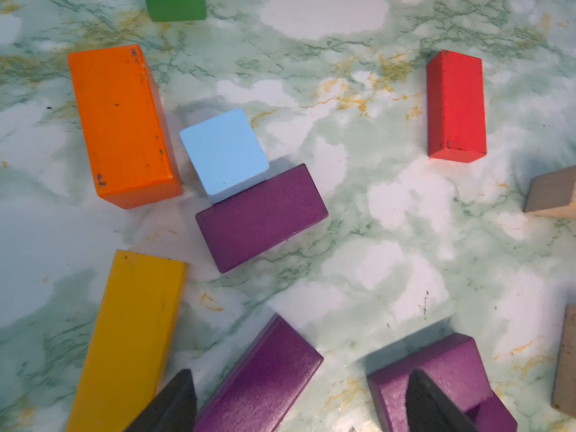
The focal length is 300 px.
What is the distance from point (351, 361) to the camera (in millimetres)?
158

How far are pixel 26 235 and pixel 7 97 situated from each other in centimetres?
6.4

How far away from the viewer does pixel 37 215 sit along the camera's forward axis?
0.14 metres

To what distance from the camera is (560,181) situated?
0.576ft

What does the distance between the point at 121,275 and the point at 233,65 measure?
0.12 m

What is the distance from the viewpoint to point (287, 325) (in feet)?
0.47

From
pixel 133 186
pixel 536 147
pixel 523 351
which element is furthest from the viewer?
pixel 536 147

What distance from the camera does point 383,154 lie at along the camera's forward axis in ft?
0.59

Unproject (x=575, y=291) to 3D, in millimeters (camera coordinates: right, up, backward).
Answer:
(186, -46, -189)

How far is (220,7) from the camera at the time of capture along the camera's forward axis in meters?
0.17

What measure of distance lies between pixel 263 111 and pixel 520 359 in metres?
0.20

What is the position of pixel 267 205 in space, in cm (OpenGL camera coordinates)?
(-0.9, 0.5, -14.8)

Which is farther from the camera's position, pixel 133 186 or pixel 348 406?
pixel 348 406

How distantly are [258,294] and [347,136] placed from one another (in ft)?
0.32

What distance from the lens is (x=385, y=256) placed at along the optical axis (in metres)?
0.17

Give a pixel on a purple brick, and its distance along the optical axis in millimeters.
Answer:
(255, 400), 134 millimeters

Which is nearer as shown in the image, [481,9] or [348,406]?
[348,406]

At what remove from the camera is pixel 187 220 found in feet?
0.51
